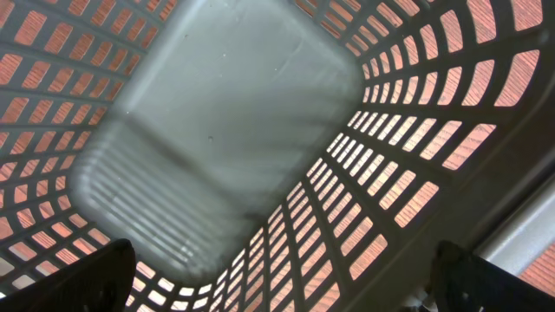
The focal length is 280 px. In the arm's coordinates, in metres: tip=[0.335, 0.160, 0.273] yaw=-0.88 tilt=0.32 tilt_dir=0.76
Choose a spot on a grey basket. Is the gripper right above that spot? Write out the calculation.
Grey basket: at (436, 159)
Going straight down, the gripper lands at: (282, 155)
Offset right in the picture ≈ 0.082 m
Offset up in the picture ≈ 0.027 m
Picture right, in the arm's axes = (cos(yaw), sin(yaw)) = (cos(-0.88), sin(-0.88)) = (0.637, -0.771)
Picture up, in the arm's axes = (-sin(yaw), cos(yaw)) = (0.771, 0.637)
Move = offset right · picture right + offset up · picture up = 0.082 · (0.637, -0.771) + 0.027 · (0.771, 0.637) = (0.073, -0.046) m
New position = tip + move = (0.335, 0.160) + (0.073, -0.046) = (0.408, 0.114) m
Distance to move = √(0.073² + (-0.046)²) = 0.086 m
Lined up (within 0.02 m)? 0.086 ≥ 0.02, so no
